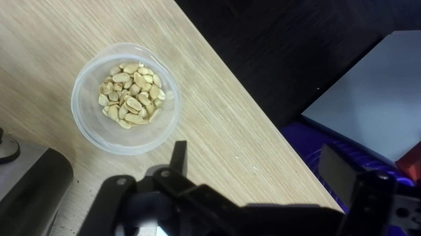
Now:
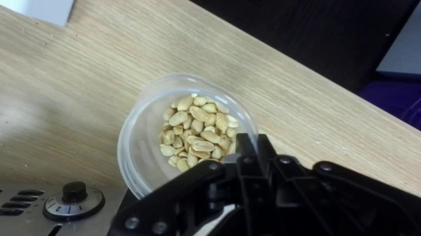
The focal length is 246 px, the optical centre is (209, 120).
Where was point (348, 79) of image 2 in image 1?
[279, 114]
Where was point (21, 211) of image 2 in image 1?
out of view
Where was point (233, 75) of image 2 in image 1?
[187, 77]
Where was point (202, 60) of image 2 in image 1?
[164, 53]
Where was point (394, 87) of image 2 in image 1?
[309, 132]
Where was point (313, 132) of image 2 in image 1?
[236, 147]
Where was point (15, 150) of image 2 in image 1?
out of view
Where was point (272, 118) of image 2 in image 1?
[207, 125]
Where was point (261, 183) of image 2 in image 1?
on the gripper
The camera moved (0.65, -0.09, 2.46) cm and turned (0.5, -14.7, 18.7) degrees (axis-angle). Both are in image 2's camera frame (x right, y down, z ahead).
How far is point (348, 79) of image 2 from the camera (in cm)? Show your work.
In image 1: (279, 114)
Lens distortion: small
With the camera's turn undone = (279, 114) rotated by (-0.5, 14.7, -18.7) degrees = (347, 80)
Disparity in x = 347 - 348 = -1 px, too small to triangulate
Depth by eye: about 105.9 cm
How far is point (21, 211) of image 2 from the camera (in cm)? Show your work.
In image 1: out of view, so can't triangulate
Depth by eye: about 21.8 cm
